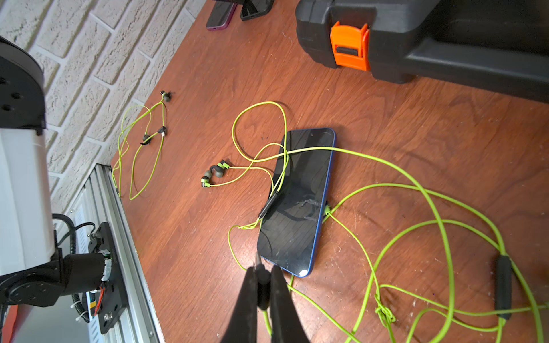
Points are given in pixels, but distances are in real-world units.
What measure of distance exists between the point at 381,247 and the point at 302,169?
9.8 cm

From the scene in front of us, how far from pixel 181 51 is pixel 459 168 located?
0.536 m

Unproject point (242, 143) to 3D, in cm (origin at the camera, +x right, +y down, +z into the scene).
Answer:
(-3.4, -3.5, 28.5)

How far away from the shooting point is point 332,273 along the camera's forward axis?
0.603ft

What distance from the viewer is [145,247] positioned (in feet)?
1.127

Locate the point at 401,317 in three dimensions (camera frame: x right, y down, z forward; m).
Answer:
(0.108, 0.110, 0.152)

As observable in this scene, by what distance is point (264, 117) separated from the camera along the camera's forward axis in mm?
275

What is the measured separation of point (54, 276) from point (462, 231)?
50.6 cm

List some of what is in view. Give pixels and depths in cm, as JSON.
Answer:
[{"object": "blue-rimmed phone", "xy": [300, 208], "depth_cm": 20.2}]

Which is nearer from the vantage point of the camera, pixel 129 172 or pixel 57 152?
pixel 129 172

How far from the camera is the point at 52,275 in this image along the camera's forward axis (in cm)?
29.2

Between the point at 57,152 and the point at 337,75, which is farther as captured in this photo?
the point at 57,152

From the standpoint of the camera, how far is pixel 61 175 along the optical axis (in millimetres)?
511

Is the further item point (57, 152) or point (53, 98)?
point (57, 152)

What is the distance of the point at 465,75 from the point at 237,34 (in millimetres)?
339

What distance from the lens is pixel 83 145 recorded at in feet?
1.671

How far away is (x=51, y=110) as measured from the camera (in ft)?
1.445

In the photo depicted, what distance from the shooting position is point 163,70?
0.533 meters
